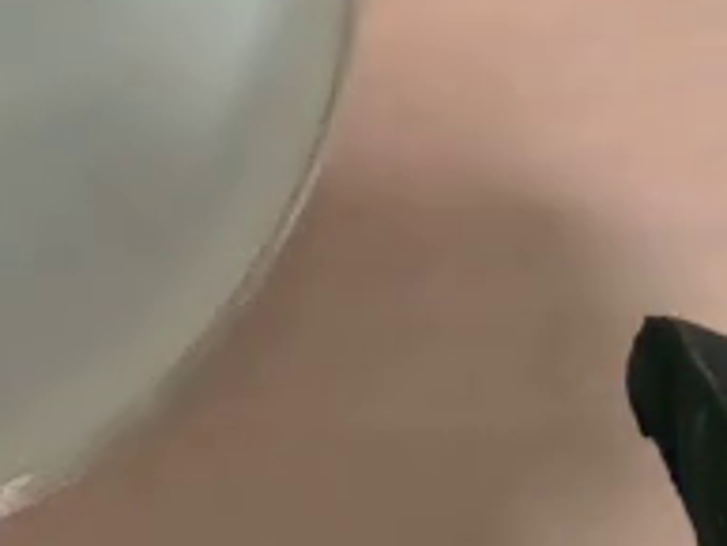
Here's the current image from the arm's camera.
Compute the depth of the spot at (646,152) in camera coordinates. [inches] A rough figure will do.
That's 7 inches.

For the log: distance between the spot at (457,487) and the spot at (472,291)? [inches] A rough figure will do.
About 1 inch apart.

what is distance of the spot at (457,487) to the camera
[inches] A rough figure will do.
About 7 inches from the camera.

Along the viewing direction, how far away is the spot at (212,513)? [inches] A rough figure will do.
Roughly 7 inches from the viewpoint.

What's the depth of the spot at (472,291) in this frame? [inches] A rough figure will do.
Close to 7 inches.

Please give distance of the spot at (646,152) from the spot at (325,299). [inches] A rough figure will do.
Looks like 2 inches.

